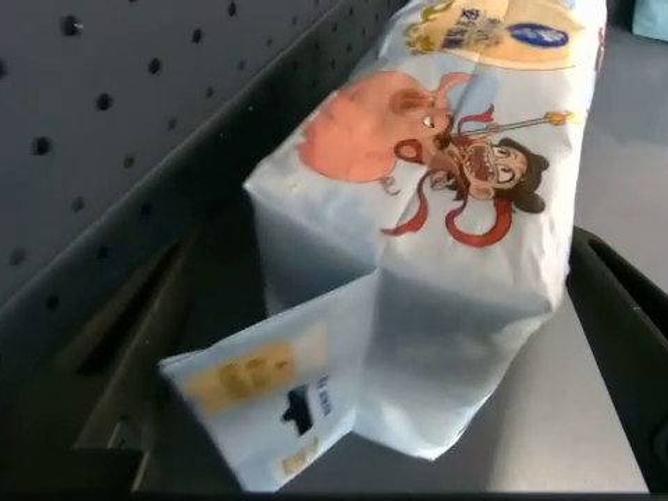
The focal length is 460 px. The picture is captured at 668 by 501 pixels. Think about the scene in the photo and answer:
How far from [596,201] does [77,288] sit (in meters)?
0.258

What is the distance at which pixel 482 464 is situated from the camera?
16.6 centimetres

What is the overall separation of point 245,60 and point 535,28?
13.2 centimetres

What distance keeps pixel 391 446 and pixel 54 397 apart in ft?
0.411

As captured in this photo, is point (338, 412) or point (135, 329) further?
point (338, 412)

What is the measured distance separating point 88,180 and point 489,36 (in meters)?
0.148

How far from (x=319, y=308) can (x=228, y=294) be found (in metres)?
0.127

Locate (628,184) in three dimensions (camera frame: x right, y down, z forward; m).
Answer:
(0.170, -0.038, 0.255)

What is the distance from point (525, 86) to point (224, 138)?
0.475 feet

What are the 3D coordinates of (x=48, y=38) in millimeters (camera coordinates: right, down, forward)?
(-84, -62, 135)

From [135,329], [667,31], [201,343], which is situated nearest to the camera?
[135,329]

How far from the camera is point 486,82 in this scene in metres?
0.132

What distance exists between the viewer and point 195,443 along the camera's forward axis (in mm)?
173

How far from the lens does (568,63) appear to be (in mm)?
137

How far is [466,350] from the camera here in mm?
105

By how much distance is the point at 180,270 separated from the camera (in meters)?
0.112

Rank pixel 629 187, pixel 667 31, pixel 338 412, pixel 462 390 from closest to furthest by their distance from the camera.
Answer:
pixel 462 390 < pixel 338 412 < pixel 629 187 < pixel 667 31

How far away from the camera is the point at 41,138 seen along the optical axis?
14.5 cm

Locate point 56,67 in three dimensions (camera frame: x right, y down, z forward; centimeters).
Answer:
(-8.5, -5.6, 14.0)

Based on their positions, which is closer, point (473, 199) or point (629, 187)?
point (473, 199)

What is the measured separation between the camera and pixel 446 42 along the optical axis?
150 mm

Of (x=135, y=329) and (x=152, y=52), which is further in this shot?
(x=152, y=52)

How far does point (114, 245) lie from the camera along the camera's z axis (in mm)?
184
